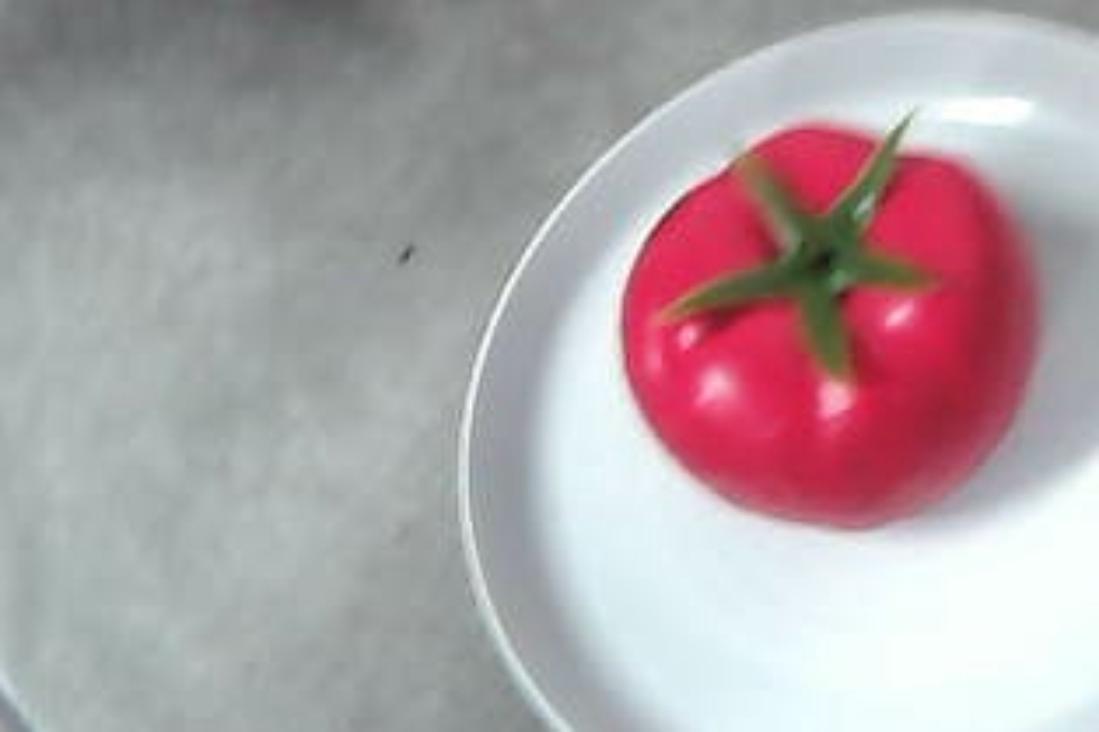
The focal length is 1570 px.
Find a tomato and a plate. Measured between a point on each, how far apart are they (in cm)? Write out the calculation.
Tomato: at (827, 306), depth ≈ 28.3 cm
Plate: at (936, 677), depth ≈ 31.7 cm
Offset across the image ≈ 7.6 cm
Depth offset = 31.7 - 28.3 = 3.4 cm
Straight-line distance = √(offset across the image² + depth offset²) = √(7.6² + 3.4²) = 8.3 cm
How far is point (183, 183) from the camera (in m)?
0.445
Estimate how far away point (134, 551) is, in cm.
40.7
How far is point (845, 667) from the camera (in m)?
0.325
